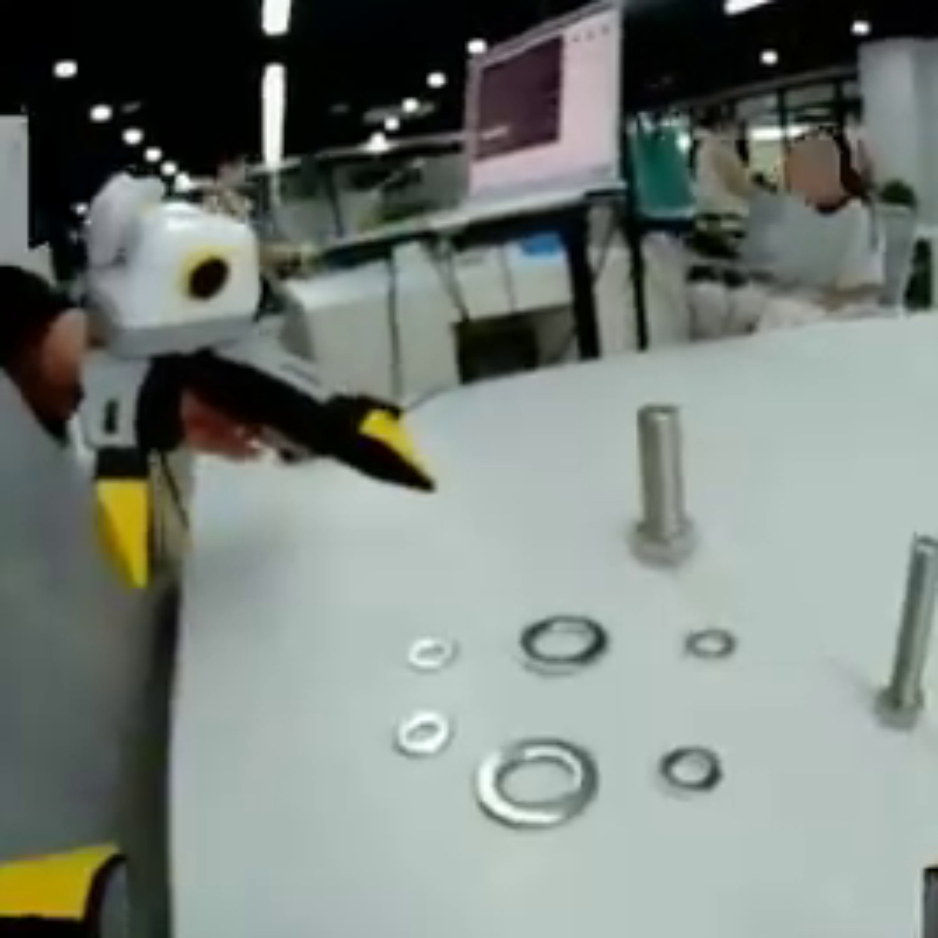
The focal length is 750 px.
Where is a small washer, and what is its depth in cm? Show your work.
Location: (565, 638)
Endpoints: (519, 644), (607, 644)
Apparent span = 607 - 519 = 88 px
Real span ≈ 3.4 cm
Depth = focal length * real span / apparent span = 750 * 3.4 / 88 = 29.0 cm
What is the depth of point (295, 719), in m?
0.26
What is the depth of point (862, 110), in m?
4.14
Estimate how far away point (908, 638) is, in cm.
19.9
